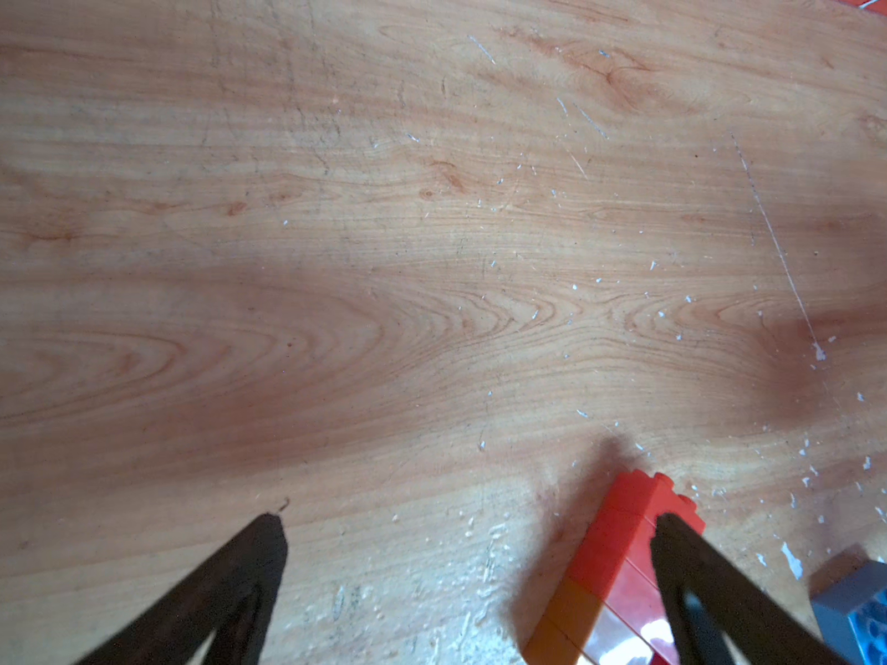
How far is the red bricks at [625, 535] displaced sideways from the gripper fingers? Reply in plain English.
Something like 73 mm to the right.
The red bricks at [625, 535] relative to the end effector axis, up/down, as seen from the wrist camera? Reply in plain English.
Just 72 mm down.
